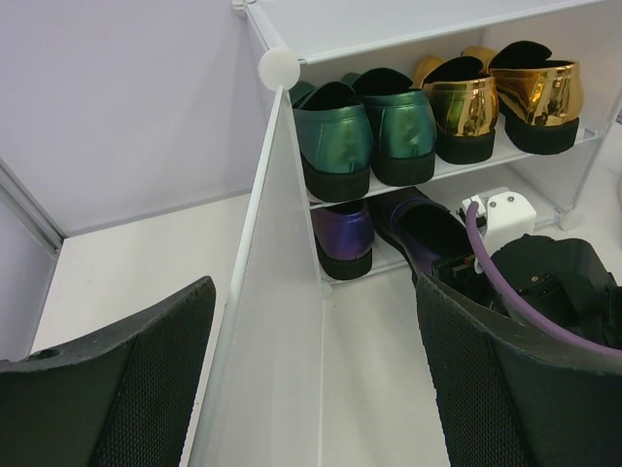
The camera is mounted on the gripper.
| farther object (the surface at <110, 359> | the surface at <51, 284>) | surface at <51, 284> |
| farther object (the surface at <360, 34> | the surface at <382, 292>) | surface at <382, 292> |
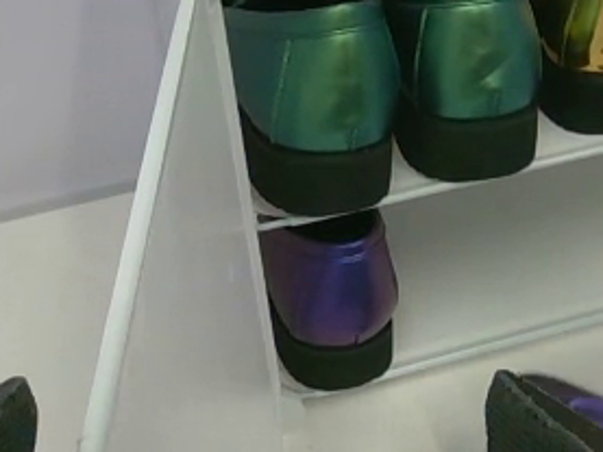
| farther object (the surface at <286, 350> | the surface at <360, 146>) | surface at <286, 350> |
